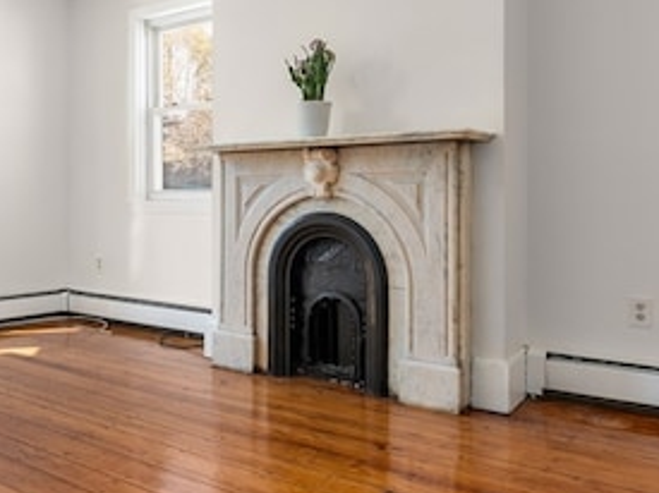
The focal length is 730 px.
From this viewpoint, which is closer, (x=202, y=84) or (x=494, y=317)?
(x=494, y=317)

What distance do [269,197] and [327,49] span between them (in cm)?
82

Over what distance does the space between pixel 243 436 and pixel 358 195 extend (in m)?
1.28

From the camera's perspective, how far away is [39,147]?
5.26 metres

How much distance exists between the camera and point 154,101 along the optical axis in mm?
5039

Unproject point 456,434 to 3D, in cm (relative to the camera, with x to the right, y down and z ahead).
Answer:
(48, 74, 305)

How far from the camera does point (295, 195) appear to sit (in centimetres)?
371

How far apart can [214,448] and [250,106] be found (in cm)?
197

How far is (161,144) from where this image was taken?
5.06 metres

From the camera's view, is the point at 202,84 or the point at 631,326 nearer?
the point at 631,326

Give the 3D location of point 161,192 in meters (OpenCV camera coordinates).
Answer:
(-1.21, -0.39, 5.03)

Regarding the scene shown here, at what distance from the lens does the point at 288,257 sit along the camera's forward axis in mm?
3817

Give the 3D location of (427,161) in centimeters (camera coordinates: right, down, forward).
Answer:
(42, -39, 335)

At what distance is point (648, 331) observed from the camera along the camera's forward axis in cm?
345

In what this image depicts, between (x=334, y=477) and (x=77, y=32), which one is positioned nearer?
(x=334, y=477)

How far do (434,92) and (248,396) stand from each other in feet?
5.50

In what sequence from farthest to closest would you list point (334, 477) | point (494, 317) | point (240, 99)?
point (240, 99), point (494, 317), point (334, 477)

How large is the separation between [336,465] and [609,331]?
1554 mm

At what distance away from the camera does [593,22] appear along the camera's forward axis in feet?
11.4

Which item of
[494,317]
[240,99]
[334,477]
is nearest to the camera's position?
[334,477]

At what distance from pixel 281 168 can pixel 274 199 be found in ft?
0.55

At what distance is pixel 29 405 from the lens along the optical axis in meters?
3.15

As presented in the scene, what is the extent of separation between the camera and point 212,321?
170 inches
